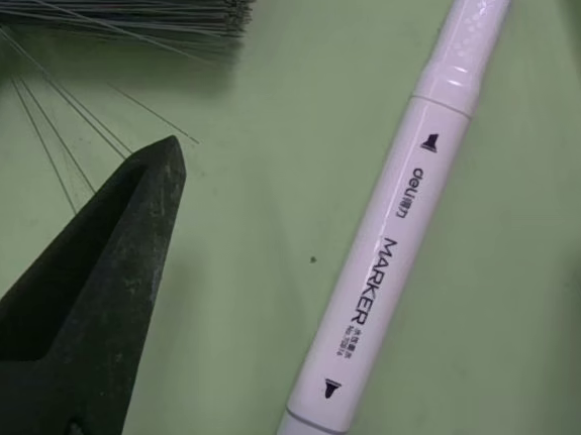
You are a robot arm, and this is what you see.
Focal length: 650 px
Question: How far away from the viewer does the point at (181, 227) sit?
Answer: Close to 6.9 inches.

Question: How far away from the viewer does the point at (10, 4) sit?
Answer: Close to 6.1 inches.

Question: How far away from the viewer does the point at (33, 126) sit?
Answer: Close to 7.1 inches.

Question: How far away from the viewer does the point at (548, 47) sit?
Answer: Close to 6.2 inches.

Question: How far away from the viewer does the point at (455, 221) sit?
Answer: Close to 6.4 inches.

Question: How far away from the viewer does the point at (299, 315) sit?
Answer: Close to 6.6 inches.

